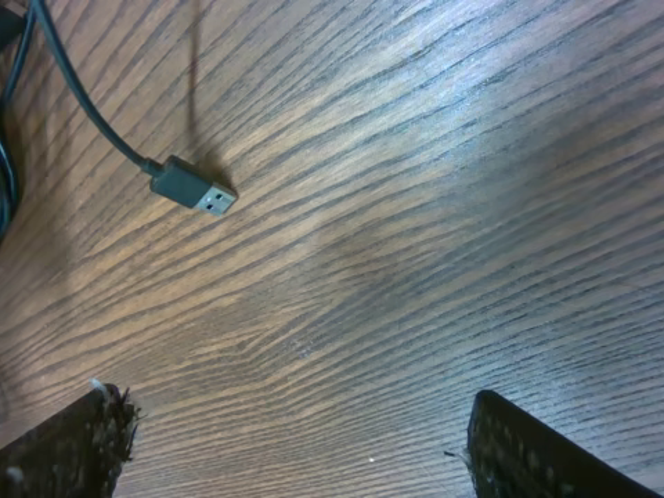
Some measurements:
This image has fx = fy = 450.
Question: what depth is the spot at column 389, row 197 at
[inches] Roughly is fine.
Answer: ~6in

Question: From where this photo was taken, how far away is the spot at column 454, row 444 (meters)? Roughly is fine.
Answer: ~0.17m

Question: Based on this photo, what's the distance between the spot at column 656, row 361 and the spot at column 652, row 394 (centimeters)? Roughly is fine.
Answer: ~1cm

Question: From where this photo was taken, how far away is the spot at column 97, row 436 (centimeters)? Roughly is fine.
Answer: ~8cm

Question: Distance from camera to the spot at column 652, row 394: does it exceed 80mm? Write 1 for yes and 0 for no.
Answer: 1

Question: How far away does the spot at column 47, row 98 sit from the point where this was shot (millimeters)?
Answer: ~198mm

